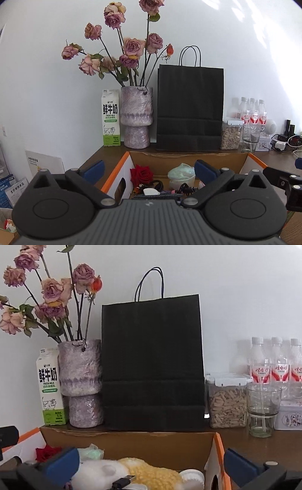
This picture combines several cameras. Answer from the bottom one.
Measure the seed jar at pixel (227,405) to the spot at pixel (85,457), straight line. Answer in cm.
Just about 35.7 cm.
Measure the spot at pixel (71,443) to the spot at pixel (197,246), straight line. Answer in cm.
Just about 61.7 cm.
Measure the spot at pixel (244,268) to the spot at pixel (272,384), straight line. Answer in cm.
Just about 34.6 cm.
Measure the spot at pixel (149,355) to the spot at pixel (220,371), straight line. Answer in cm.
Just about 21.8 cm.
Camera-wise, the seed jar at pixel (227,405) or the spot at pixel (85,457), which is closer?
The spot at pixel (85,457), by the look of it.
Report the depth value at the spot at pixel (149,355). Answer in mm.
Somewhere near 537 mm.
